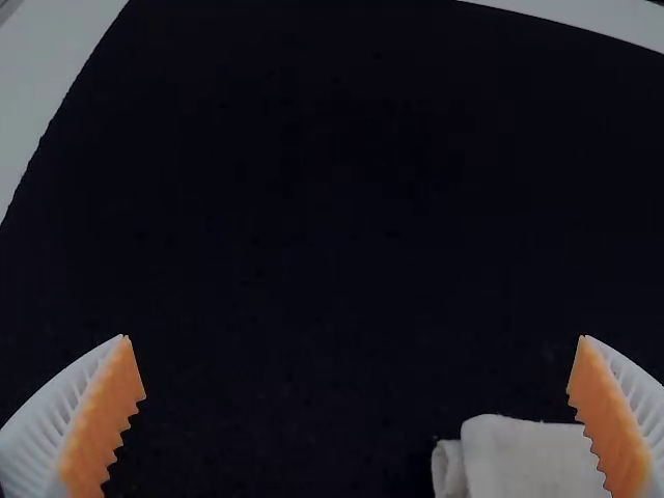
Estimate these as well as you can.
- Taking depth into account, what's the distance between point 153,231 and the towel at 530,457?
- Around 28.3 centimeters.
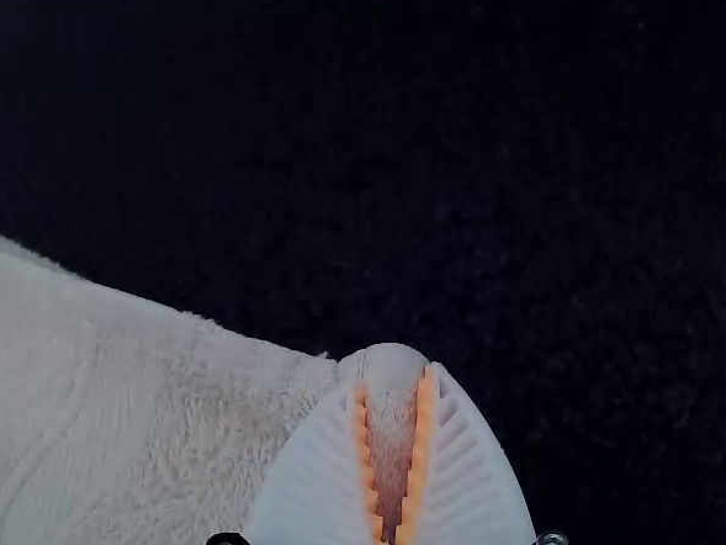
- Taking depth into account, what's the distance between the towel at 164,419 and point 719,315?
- Around 12.7 centimeters.
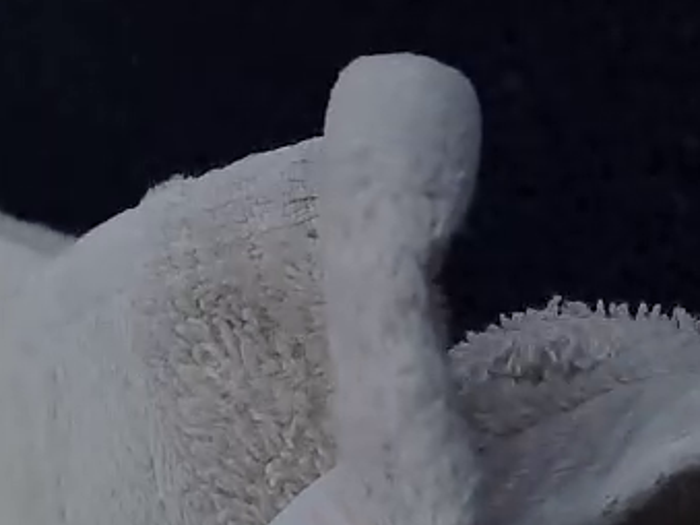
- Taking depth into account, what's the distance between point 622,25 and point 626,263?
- Around 4.4 centimeters.
